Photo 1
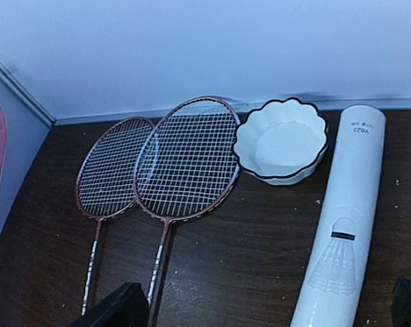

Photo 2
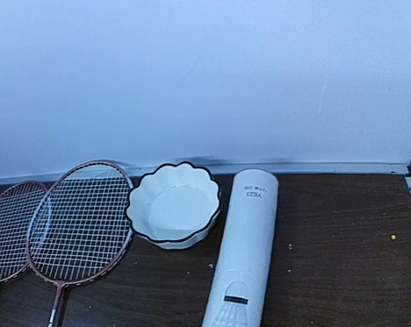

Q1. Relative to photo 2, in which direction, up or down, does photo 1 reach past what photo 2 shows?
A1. down

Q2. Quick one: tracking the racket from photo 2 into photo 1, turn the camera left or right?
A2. right

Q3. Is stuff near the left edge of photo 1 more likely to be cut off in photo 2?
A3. yes

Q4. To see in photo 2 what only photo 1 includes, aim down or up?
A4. down

